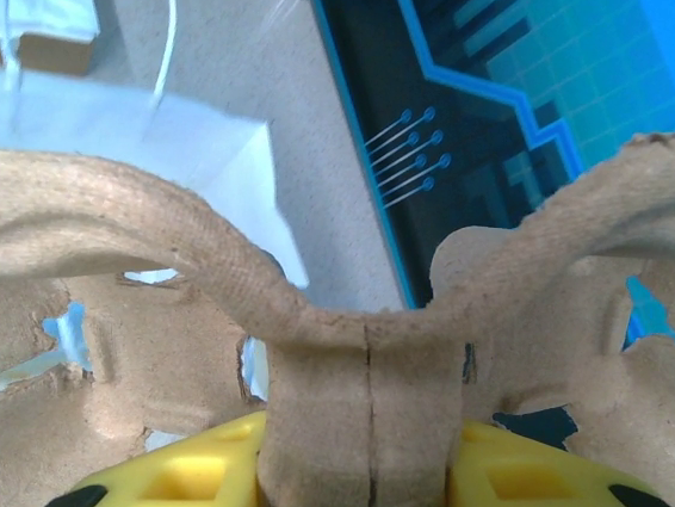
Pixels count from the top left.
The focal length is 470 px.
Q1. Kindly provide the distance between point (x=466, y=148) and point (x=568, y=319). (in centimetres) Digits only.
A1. 58.0

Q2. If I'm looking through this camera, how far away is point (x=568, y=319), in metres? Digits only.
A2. 0.098

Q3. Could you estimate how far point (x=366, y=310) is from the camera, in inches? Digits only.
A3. 26.1

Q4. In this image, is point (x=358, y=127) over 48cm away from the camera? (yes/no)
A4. Yes.

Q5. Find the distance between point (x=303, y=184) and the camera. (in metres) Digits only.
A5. 0.662

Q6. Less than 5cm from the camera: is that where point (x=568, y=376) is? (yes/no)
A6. No.

